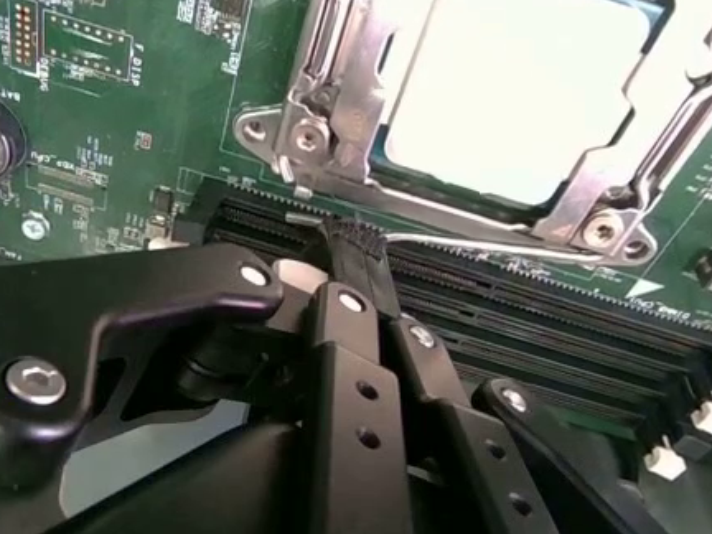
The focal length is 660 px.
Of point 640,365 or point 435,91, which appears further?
point 640,365

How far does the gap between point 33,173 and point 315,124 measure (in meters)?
0.077

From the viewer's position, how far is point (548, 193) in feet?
0.479

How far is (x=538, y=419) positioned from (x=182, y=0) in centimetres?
10.8

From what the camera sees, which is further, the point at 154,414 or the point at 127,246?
the point at 127,246

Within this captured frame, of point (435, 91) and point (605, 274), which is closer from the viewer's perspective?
point (435, 91)

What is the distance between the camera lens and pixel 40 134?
0.155 m

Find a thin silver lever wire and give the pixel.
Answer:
[493,248]

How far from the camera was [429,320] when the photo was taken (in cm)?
17.7

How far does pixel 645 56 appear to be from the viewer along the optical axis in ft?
0.422

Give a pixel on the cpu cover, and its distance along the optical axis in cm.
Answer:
(320, 78), 13.5 cm

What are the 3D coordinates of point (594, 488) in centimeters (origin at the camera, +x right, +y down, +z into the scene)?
(3.7, 3.5, 10.4)

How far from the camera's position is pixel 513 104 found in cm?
13.5

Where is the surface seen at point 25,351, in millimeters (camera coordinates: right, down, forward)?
(-39, 10, 73)

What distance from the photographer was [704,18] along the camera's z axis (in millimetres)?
125

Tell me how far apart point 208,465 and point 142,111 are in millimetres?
99

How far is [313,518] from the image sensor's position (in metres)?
0.068

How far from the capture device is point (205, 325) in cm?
10.5

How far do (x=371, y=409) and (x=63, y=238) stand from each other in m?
0.120
